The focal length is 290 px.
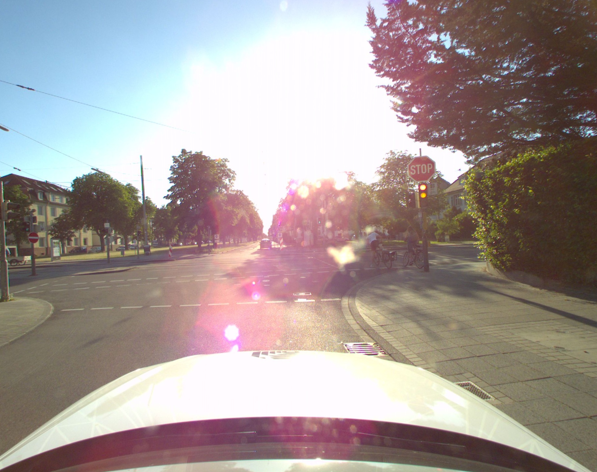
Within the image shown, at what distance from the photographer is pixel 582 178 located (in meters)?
5.68

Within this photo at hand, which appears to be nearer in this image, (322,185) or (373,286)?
(373,286)

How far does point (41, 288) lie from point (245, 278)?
7.90 meters

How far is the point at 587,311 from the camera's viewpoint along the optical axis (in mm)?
5004

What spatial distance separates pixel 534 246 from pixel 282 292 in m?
5.93

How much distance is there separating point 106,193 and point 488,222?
63.3 m

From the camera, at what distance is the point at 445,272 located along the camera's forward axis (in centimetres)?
1008

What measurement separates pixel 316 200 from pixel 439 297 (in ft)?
88.9

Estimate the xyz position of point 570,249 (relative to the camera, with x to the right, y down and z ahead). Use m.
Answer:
(5.30, 0.26, 6.29)

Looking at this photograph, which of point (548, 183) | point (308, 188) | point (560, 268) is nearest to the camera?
point (548, 183)

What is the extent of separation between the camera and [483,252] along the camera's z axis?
9.51 m

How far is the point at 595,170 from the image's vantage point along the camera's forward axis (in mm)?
5523

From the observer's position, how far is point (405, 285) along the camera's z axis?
27.2 feet

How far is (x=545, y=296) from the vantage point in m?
6.13

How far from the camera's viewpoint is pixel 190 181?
35720mm

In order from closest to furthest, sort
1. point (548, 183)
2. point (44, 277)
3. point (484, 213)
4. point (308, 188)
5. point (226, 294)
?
point (548, 183) < point (226, 294) < point (484, 213) < point (44, 277) < point (308, 188)

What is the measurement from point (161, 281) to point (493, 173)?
11.1 meters

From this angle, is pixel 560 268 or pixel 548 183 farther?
pixel 560 268

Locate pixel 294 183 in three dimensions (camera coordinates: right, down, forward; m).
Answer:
(-0.82, -7.91, 44.69)

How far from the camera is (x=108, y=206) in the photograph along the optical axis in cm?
5389

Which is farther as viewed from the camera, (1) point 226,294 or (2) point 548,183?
(1) point 226,294

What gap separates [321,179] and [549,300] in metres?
32.3

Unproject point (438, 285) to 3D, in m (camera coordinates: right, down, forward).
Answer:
(3.55, 1.28, 7.92)
